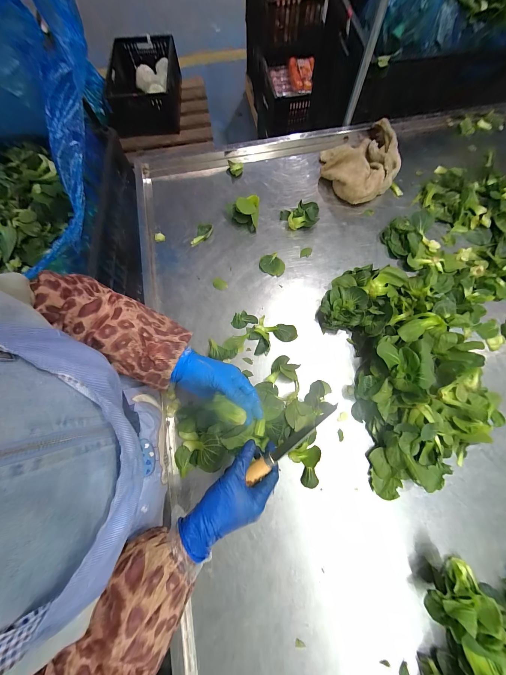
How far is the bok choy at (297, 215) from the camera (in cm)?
57.5
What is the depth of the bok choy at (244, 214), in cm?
57.2
